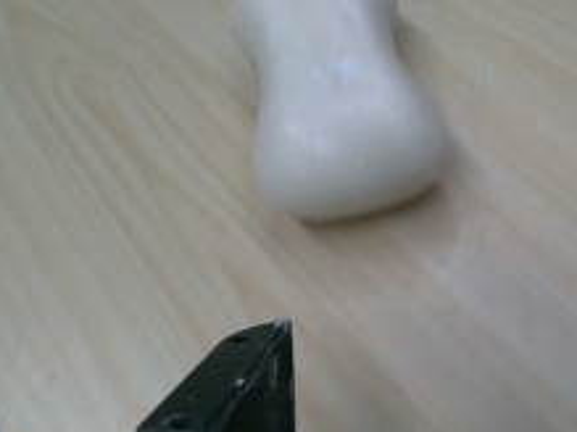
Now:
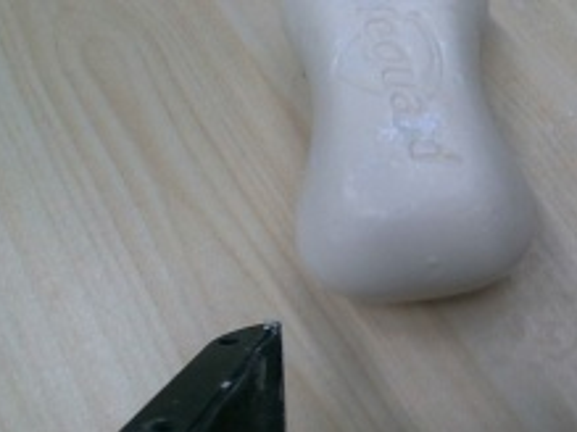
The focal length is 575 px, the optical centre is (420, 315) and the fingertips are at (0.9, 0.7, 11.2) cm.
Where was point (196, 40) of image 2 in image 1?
[167, 67]
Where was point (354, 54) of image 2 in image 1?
[287, 30]
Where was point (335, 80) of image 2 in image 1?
[274, 51]
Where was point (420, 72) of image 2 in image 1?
[339, 34]
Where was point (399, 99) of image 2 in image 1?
[324, 54]
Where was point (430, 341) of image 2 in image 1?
[378, 252]
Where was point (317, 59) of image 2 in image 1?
[259, 42]
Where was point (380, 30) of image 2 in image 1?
[306, 12]
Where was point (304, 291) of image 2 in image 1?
[268, 232]
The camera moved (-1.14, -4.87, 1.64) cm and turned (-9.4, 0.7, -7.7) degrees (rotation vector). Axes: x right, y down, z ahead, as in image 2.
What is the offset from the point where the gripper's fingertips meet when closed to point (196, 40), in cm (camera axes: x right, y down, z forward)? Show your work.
Match in image 1: (167, 67)
Lens distortion: small
Corrected for the turn = (167, 67) rotated by (9.4, -0.7, 7.7) degrees = (179, -93)
Disparity in y = -93 - 40 = -133 px
Pixels from centre = -93 - 315 = -408 px
Depth = (focal length * move down - pixels from centre * move ahead) / disparity = (575 * (-4.87) - (-408) * 1.64) / (-133) = (-2800.25 - (-669.12)) / (-133) = -2131.13 / (-133) = 16.0 cm
Right of the camera = (x - centre x) * depth / focal length = (196 - 420) * 16.0 / 575 = -6.2 cm
Down from the camera = (y - centre y) * depth / focal length = (40 - 315) * 16.0 / 575 = -7.7 cm
From the fingertips = (right, down, depth) - fingertips = (-6.2, -7.7, 16.0) - (0.9, 0.7, 11.2) = (-7.1, -8.4, 4.8) cm
Between the fingers? no
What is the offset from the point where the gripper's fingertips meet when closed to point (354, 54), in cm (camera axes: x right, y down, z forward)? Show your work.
Match in image 1: (287, 30)
Lens distortion: small
Corrected for the turn = (287, 30) rotated by (9.4, -0.7, 7.7) degrees = (315, -118)
Disparity in y = -118 - 54 = -172 px
Pixels from centre = -118 - 315 = -433 px
Depth = (focal length * move down - pixels from centre * move ahead) / disparity = (575 * (-4.87) - (-433) * 1.64) / (-172) = (-2800.25 - (-710.12)) / (-172) = -2090.13 / (-172) = 12.2 cm
Right of the camera = (x - centre x) * depth / focal length = (354 - 420) * 12.2 / 575 = -1.4 cm
Down from the camera = (y - centre y) * depth / focal length = (54 - 315) * 12.2 / 575 = -5.5 cm
From the fingertips = (right, down, depth) - fingertips = (-1.4, -5.5, 12.2) - (0.9, 0.7, 11.2) = (-2.3, -6.2, 1.0) cm
Between the fingers? no
